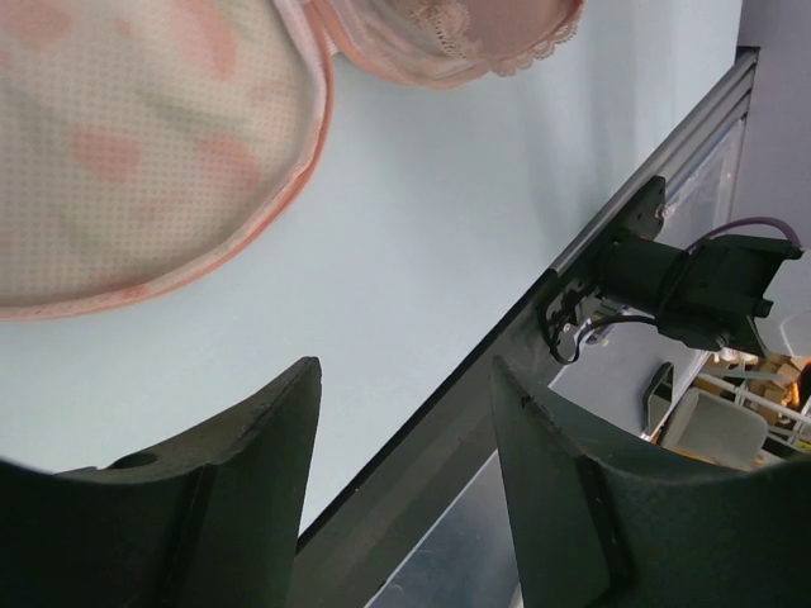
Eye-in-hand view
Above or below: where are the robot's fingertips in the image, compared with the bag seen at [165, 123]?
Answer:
below
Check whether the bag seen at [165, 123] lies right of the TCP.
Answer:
no
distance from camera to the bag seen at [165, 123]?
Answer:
7.1 inches
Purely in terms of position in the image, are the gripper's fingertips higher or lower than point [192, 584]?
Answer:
higher
